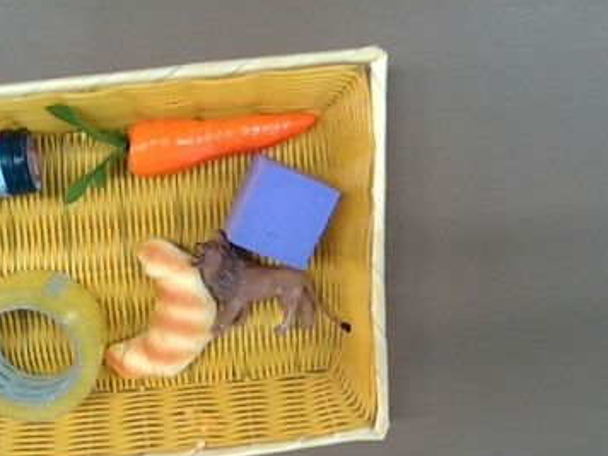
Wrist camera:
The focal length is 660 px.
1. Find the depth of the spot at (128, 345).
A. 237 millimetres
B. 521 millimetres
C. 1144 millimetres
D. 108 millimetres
B
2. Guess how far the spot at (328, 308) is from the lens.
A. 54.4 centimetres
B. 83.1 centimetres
A
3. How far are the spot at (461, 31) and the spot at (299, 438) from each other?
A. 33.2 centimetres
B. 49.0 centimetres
A
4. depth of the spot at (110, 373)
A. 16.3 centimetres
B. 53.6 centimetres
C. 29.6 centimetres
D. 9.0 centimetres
B
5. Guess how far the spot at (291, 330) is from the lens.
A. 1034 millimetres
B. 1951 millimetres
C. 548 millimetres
C
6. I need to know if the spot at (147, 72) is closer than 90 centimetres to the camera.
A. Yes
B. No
A
